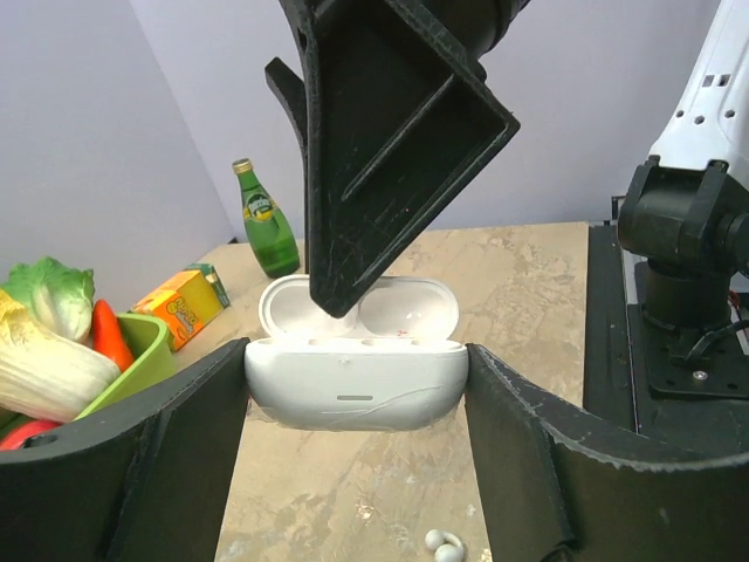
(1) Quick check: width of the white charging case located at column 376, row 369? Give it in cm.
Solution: About 3.8 cm
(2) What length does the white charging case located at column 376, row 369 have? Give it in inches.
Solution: About 2.5 in
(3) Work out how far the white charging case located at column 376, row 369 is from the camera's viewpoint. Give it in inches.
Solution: About 5.0 in
